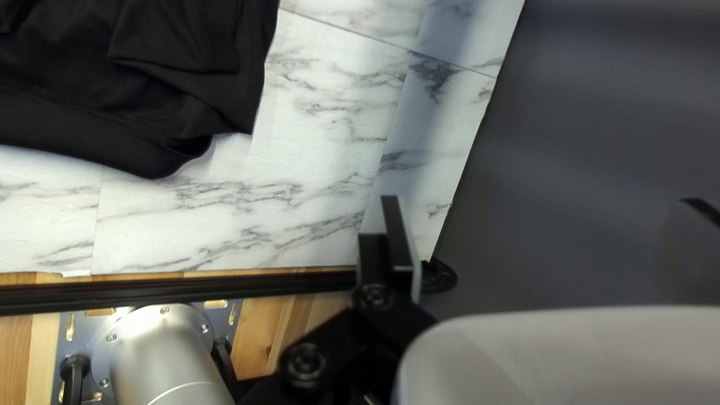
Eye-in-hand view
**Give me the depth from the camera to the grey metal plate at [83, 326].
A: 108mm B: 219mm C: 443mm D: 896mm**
C

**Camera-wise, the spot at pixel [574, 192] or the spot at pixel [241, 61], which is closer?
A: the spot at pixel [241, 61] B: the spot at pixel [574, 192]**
A

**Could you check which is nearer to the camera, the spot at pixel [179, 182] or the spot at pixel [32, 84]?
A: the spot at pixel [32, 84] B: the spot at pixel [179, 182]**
A

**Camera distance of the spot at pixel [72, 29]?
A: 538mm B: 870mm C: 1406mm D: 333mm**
D

